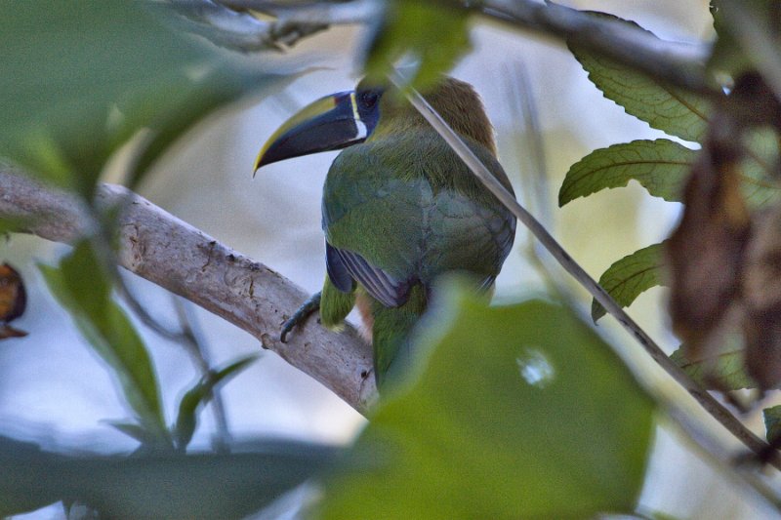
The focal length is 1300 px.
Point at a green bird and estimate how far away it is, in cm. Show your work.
Pixel: (398, 206)
Edges: (392, 89), (404, 370)
Size in pixels = sqrt((404 - 392)^2 + (370 - 89)^2) = 281 px
Real size: about 18.5 cm
Distance from the camera = focal length * real size / size in pixels = 1300 * 18.5 / 281 = 85.6 cm
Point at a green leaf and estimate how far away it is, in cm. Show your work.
Pixel: (500, 423)
Edges: (327, 482), (643, 391)
Size in pixels = sqrt((643 - 327)^2 + (482 - 391)^2) = 329 px
Real size: about 10.1 cm
Distance from the camera = focal length * real size / size in pixels = 1300 * 10.1 / 329 = 39.9 cm
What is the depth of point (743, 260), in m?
0.43
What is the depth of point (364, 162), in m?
0.91
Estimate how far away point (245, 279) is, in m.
0.77
